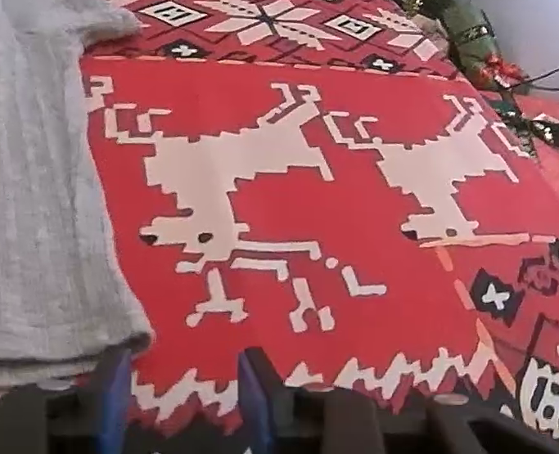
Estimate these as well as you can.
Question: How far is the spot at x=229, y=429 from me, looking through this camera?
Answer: About 17.4 cm.

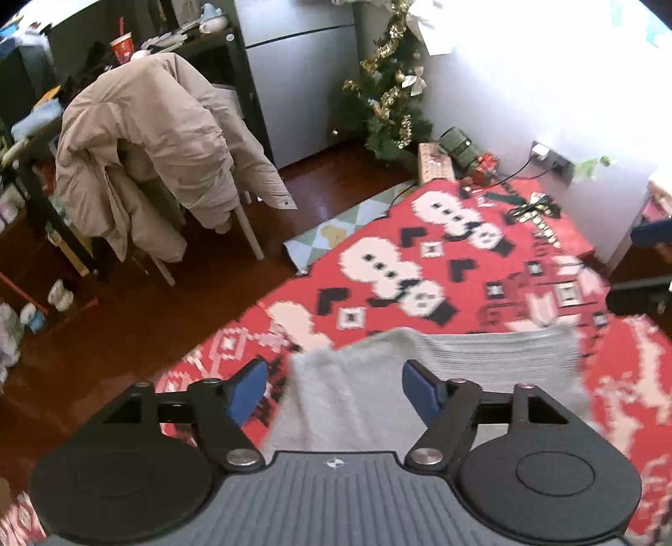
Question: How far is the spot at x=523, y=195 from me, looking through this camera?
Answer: About 80.9 cm.

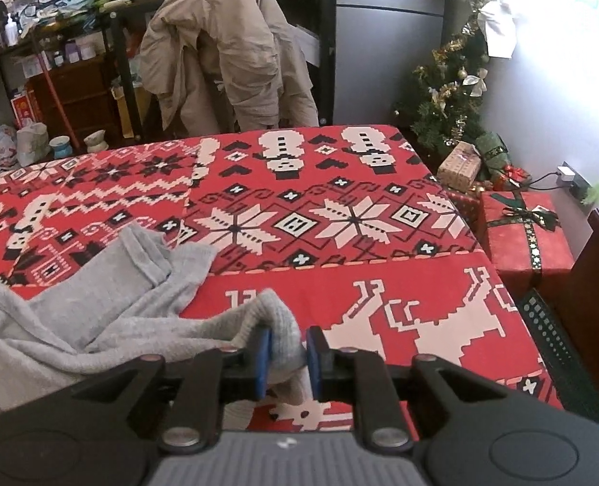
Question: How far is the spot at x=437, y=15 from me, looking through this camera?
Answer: About 127.2 cm.

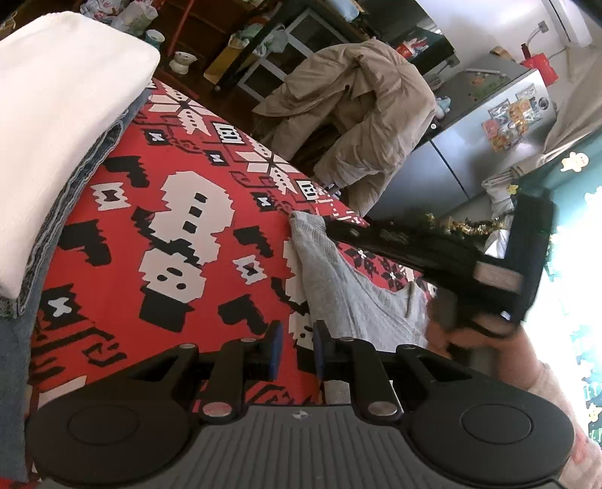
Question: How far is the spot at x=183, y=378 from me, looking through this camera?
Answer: About 7.4 cm.

